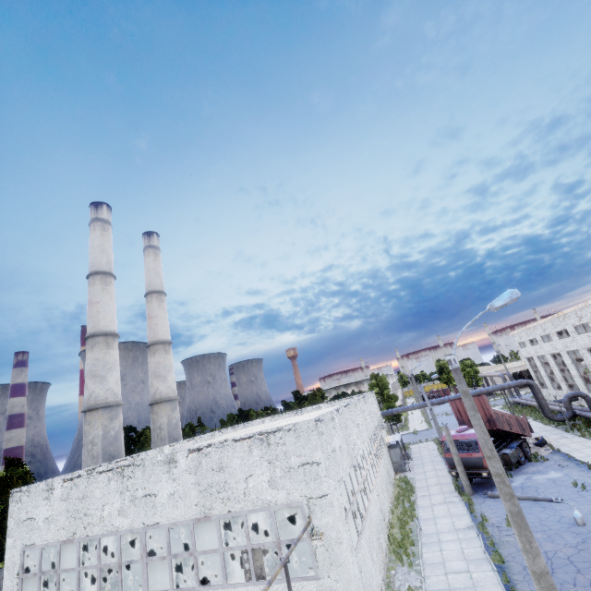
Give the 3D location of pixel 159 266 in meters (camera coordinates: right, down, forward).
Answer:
(-16.78, -3.58, 36.41)

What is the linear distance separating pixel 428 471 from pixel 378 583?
1794 cm

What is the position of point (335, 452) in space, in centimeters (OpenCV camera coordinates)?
(182, 714, 1341)

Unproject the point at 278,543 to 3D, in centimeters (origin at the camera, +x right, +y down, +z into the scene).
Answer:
(-66, 960, 1144)

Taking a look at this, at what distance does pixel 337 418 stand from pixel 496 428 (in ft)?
53.5

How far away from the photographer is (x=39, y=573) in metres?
14.7

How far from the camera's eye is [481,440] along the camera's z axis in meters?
8.17

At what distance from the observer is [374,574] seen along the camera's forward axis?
42.1 ft

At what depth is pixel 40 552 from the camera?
15.0 m

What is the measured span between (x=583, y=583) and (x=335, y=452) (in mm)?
10044

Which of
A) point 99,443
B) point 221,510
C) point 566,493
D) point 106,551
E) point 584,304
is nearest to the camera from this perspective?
point 221,510

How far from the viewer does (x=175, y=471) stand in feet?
44.6

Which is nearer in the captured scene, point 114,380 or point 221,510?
point 221,510

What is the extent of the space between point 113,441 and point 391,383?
4929cm

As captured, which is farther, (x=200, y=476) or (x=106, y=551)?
(x=106, y=551)

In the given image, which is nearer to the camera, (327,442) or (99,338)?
(327,442)

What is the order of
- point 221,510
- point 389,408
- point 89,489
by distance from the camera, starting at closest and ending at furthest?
point 221,510, point 89,489, point 389,408

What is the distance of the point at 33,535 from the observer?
15.4 meters

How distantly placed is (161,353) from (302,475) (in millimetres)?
25225

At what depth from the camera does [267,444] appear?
12500 mm

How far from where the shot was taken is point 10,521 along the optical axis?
16109 millimetres

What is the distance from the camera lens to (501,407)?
4988cm

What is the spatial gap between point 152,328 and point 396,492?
2877 cm
